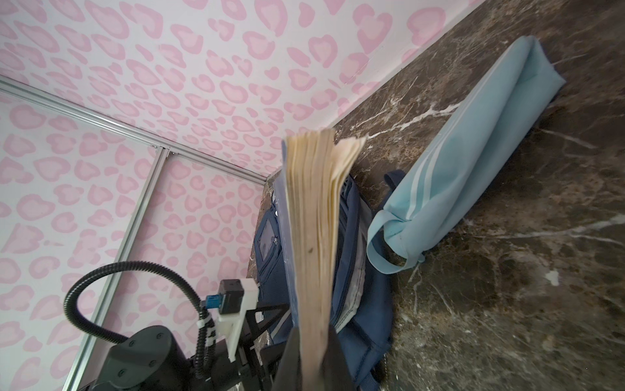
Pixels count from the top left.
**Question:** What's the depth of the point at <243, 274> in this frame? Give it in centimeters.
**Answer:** Roughly 90.5 cm

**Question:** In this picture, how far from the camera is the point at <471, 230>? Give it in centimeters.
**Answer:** Roughly 24.2 cm

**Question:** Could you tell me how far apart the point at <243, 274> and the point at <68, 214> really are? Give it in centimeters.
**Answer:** Roughly 57.3 cm

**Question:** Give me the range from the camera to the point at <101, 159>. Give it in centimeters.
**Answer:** Roughly 72.9 cm

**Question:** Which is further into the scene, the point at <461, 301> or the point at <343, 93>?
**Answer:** The point at <343, 93>

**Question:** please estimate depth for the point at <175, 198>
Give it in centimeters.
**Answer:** Roughly 82.5 cm

